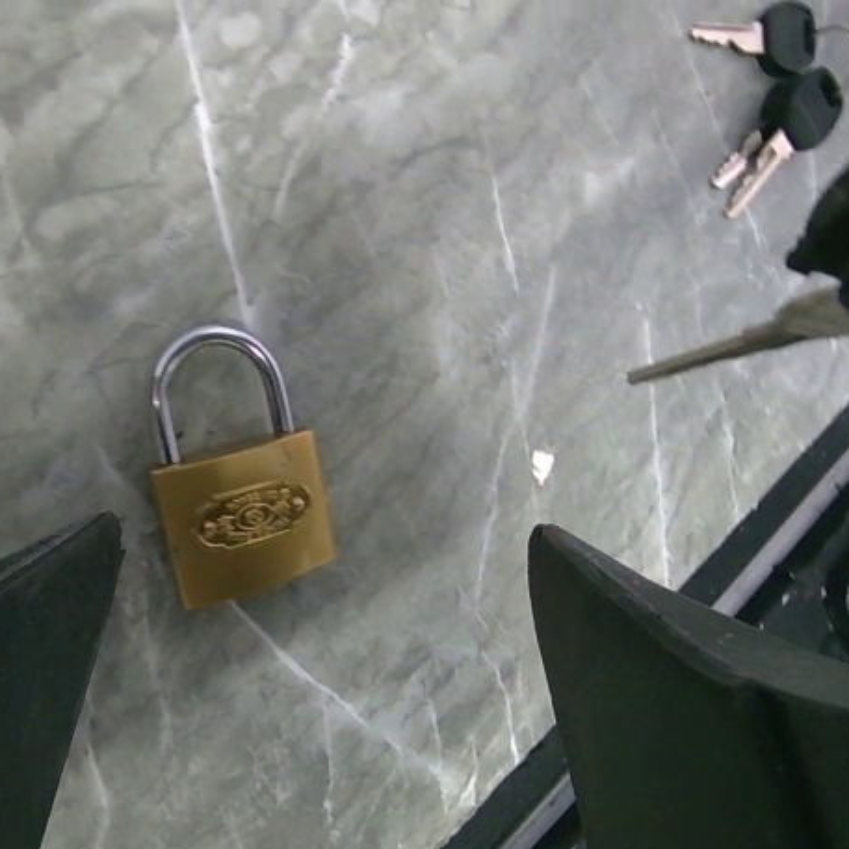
1. Suppose the small metal key at (783, 38) stays put and the brass padlock at (246, 511) gets nudged away from it. Seen from the camera, does the brass padlock at (246, 511) slide left or right?
left
2. If a banner gradually covered the image from the bottom up, which of the small metal key at (783, 38) or the brass padlock at (246, 511) would be hidden first?
the brass padlock
3. If the image were flipped so that left becomes right, which side of the brass padlock at (246, 511) would the small metal key at (783, 38) be on, right or left?
left
4. If an ultrasonic sensor beside the lens pinged both, which echo would return last: the small metal key at (783, 38) or the brass padlock at (246, 511)?
the small metal key
5. If y counts upward from the bottom of the image, does max(y of the small metal key at (783, 38), y of the brass padlock at (246, 511)) equal the y of the small metal key at (783, 38)?
yes
